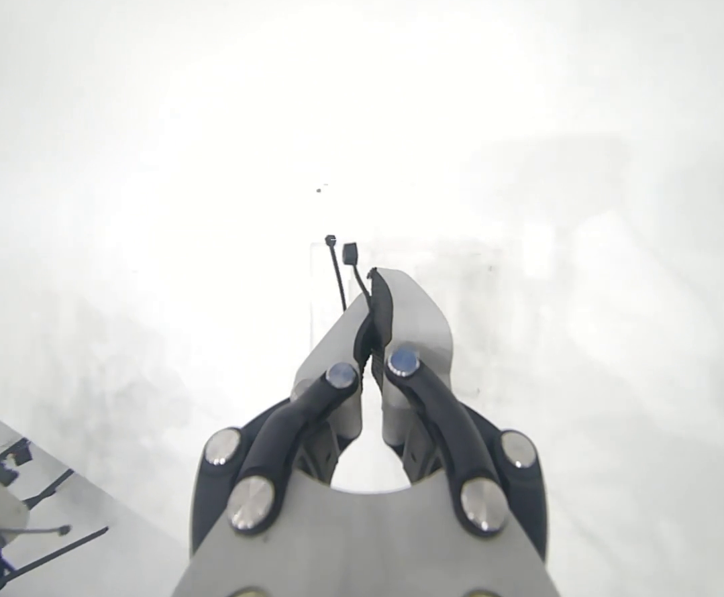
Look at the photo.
Operator: Which is the more distant of the spot at pixel (277, 141) and the spot at pixel (516, 408)?
Robot: spot at pixel (277, 141)
Operator: Estimate how far from the lens the spot at pixel (454, 574) is. Measure in millimeters. Roughly is fine. Leave out the unit.
Robot: 58
Operator: What depth would a depth sensor at the camera report for the spot at pixel (369, 478) (millimeters)? Roughly is fine. Leave out the unit.
Robot: 213
Operator: As seen in the photo, which lies farther from the camera: the spot at pixel (188, 347) or the spot at pixel (684, 575)?
Robot: spot at pixel (188, 347)
Operator: Compute the norm of the vector from the spot at pixel (516, 408) to the spot at pixel (369, 478). Measure in millimeters. Roughly is fine. Leave out the unit.
Robot: 114
